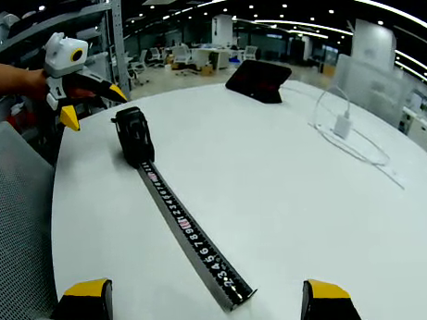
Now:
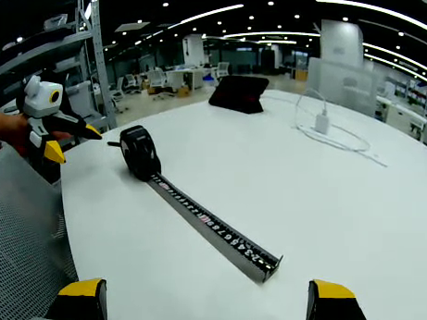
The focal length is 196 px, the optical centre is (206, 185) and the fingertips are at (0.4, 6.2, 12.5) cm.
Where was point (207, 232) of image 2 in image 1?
[184, 241]
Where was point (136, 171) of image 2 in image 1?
[126, 157]
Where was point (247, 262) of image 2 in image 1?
[218, 286]
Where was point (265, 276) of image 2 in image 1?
[232, 307]
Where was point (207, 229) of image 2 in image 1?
[184, 238]
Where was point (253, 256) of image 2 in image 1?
[226, 280]
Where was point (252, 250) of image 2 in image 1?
[226, 272]
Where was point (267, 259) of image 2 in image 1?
[240, 287]
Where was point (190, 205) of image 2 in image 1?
[173, 205]
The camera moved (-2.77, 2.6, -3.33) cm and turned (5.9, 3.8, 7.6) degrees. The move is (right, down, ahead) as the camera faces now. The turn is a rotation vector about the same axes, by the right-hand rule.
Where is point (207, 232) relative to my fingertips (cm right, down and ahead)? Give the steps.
Match in image 1: (184, 241)
Lens distortion: small
Corrected for the turn = (184, 241) rotated by (-5.9, -3.8, -7.6) degrees = (179, 268)
Disparity in y = 268 − 232 = 36 px
Pixels from centre = 268 − 185 = 83 px
Depth = (focal length × move down − pixels from centre × move ahead) ÷ disparity = (196 × 2.6 − 83 × (-3.33)) ÷ 36 = (509.6 − (-276.39)) ÷ 36 = 785.99 ÷ 36 = 21.8 cm
Right of the camera ≈ 0.1 cm
Down from the camera ≈ 5.4 cm
From the fingertips = (right, down, depth) − fingertips = (0.1, 5.4, 21.8) − (0.4, 6.2, 12.5) = (-0.3, -0.8, 9.3) cm
Would closing now pinch that exact spot? no
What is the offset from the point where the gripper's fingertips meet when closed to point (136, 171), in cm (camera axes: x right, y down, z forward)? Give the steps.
Match in image 1: (126, 157)
Lens distortion: small
Corrected for the turn = (126, 157) rotated by (-5.9, -3.8, -7.6) degrees = (109, 189)
Disparity in x = 109 − 136 = -27 px
Pixels from centre = 109 − 206 = -97 px
Depth = (focal length × move right − pixels from centre × move ahead) ÷ disparity = (196 × (-2.77) − (-97) × (-3.33)) ÷ (-27) = (-542.92 − 323.01) ÷ (-27) = -865.93 ÷ (-27) = 32.1 cm
Right of the camera ≈ -12.1 cm
Down from the camera ≈ -2.4 cm
From the fingertips = (right, down, depth) − fingertips = (-12.1, -2.4, 32.1) − (0.4, 6.2, 12.5) = (-12.5, -8.6, 19.6) cm
Would closing now pinch that exact spot? no
